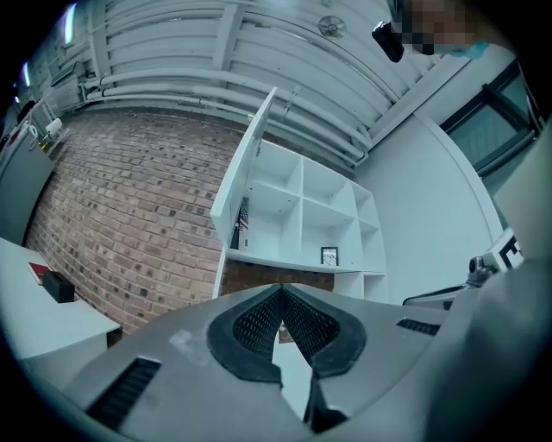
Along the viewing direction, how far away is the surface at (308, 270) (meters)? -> 0.730 m
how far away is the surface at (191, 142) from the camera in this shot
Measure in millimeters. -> 824 mm
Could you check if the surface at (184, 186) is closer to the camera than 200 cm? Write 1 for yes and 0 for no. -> 1
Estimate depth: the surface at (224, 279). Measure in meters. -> 0.621 m
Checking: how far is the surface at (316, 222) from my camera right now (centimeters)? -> 84.3 cm
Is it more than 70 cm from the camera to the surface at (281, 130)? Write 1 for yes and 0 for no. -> 1
